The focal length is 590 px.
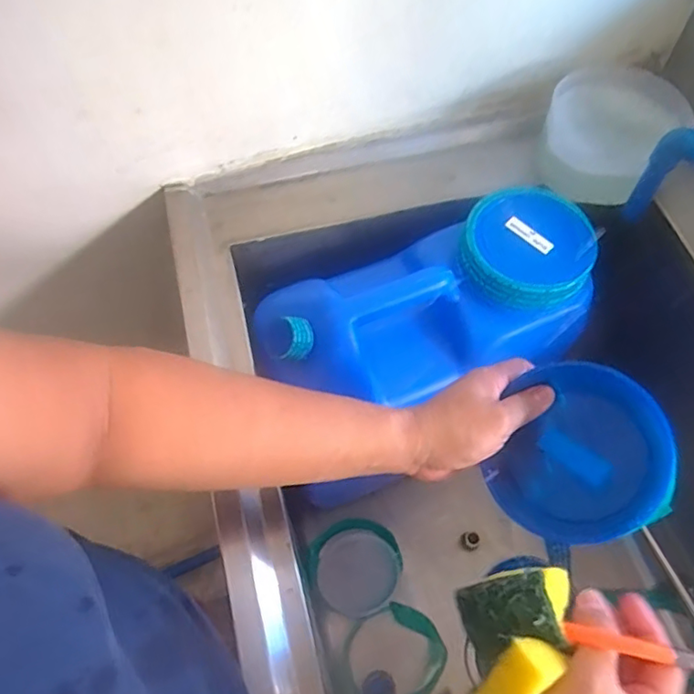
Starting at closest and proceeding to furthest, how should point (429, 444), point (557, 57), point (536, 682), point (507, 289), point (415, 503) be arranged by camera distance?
point (536, 682)
point (429, 444)
point (507, 289)
point (557, 57)
point (415, 503)

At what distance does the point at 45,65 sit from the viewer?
0.457 m

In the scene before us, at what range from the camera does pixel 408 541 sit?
0.860 m

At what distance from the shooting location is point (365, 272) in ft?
2.010

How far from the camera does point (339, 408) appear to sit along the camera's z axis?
1.307ft

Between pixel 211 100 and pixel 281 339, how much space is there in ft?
0.813

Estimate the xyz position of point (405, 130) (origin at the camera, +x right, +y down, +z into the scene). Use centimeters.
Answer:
(6.7, -24.6, 66.5)

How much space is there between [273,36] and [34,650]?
0.523m

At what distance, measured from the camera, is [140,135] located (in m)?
0.553

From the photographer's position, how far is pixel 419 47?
1.978ft

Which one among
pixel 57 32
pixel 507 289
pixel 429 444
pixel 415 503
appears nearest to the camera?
pixel 429 444

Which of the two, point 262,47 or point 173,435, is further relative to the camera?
point 262,47

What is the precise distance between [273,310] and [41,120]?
25.3 cm

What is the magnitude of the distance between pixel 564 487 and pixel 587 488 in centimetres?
1.5

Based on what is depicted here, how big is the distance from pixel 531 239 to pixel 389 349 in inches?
6.64

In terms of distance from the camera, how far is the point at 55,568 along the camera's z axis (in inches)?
8.94

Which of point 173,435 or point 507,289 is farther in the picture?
point 507,289

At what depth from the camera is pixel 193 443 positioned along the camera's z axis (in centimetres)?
35.3

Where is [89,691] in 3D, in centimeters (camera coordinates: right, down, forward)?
(-9.4, 12.6, 21.5)

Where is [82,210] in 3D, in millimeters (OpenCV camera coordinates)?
(-269, -139, 594)

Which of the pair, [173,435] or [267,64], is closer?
[173,435]

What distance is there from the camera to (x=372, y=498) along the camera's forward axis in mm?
866

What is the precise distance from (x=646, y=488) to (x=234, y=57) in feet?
1.628
